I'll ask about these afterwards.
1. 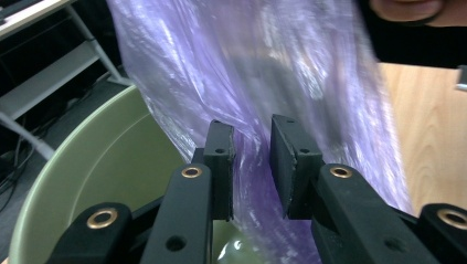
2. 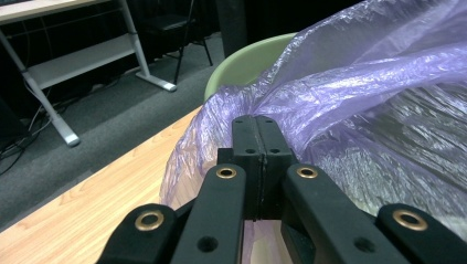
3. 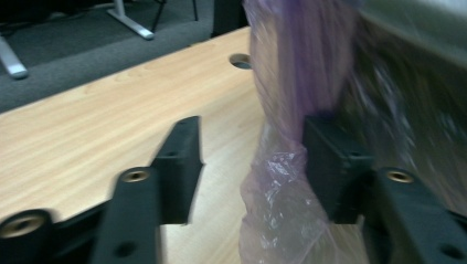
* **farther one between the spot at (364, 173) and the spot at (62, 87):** the spot at (62, 87)
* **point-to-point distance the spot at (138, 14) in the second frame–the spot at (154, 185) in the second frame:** 1976 millimeters
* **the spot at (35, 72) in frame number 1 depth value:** 1630 millimeters
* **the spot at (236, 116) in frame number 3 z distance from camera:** 307 millimeters
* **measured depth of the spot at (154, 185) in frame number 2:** 356 millimeters
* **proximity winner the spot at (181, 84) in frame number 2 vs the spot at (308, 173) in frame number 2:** the spot at (308, 173) in frame number 2
